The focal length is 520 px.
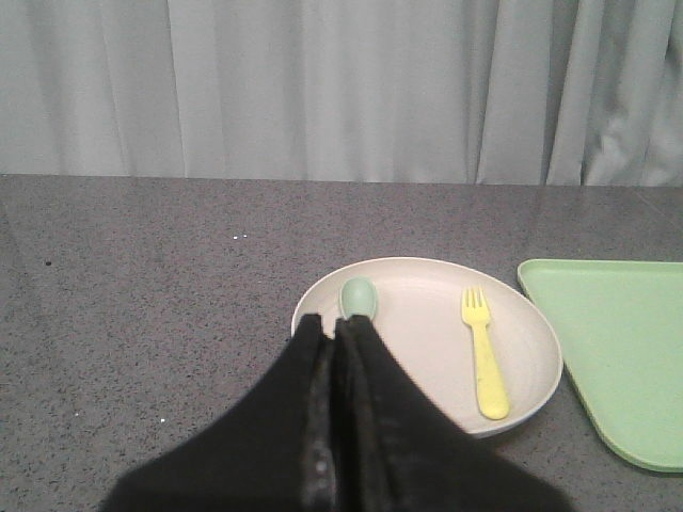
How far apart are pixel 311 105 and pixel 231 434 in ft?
2.328

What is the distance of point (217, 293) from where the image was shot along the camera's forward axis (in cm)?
53.8

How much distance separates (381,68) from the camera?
723 millimetres

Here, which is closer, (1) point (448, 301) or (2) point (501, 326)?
(2) point (501, 326)

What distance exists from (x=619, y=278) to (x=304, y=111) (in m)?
0.457

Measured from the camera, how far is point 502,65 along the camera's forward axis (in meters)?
0.708

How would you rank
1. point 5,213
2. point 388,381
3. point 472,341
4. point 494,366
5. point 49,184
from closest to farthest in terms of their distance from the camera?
point 388,381 < point 494,366 < point 472,341 < point 5,213 < point 49,184

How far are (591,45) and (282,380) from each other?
0.758 meters

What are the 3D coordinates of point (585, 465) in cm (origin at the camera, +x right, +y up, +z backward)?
(17.0, -16.3, -36.9)

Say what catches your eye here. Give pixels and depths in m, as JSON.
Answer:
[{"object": "pale green spoon", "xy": [360, 298], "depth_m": 0.498}, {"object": "fork", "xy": [482, 357], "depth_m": 0.441}, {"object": "plate", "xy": [427, 353], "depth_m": 0.462}]

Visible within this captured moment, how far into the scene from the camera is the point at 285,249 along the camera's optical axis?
0.620 metres

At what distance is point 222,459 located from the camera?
63 millimetres

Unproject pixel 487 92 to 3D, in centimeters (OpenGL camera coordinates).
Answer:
(20.3, 19.7, -73.8)

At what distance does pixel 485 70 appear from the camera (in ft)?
2.383

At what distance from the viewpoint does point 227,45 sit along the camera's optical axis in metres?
0.707

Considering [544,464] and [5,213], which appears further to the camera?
[5,213]

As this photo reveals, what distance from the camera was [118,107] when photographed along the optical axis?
0.747m

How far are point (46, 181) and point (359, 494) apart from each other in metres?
0.832
